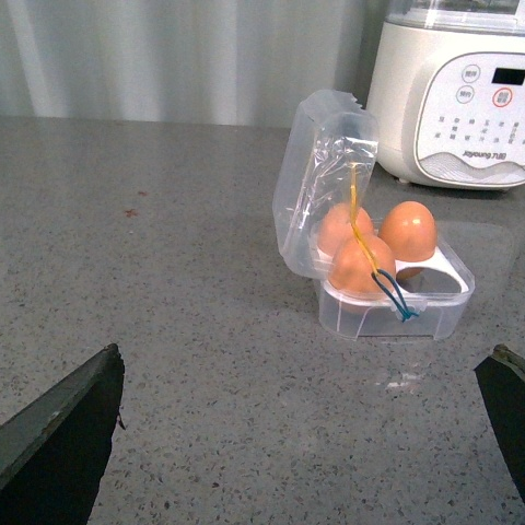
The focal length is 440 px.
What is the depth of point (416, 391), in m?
0.243
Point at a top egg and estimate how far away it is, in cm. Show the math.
Location: (409, 230)
Edges: (392, 209), (431, 256)
Size in the image = sqrt((431 - 392)^2 + (256 - 209)^2) = 61 px
Real size: about 4.3 cm
Depth = focal length * real size / size in the image = 440 * 4.3 / 61 = 31.0 cm
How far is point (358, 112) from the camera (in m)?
0.208
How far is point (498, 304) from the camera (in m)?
0.322
